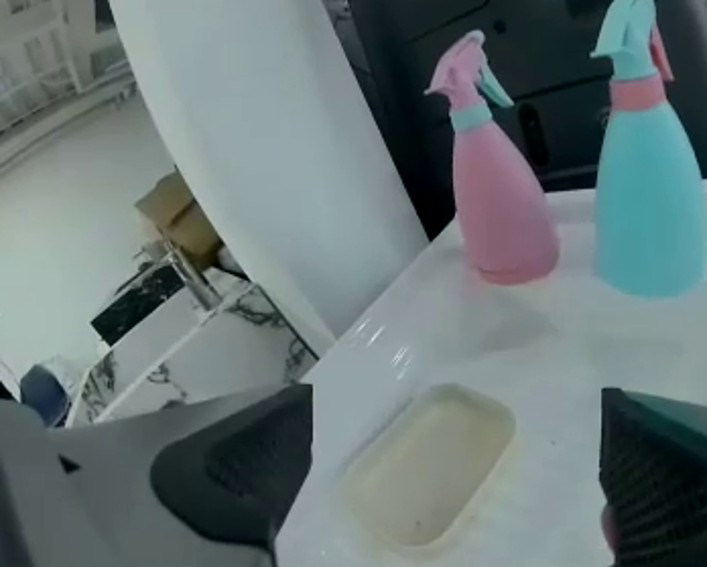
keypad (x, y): No keypad in view.
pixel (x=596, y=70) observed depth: 229 millimetres.
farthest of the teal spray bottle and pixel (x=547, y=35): Pixel (x=547, y=35).
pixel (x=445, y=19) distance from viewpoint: 309 millimetres.
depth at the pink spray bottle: 202 millimetres.
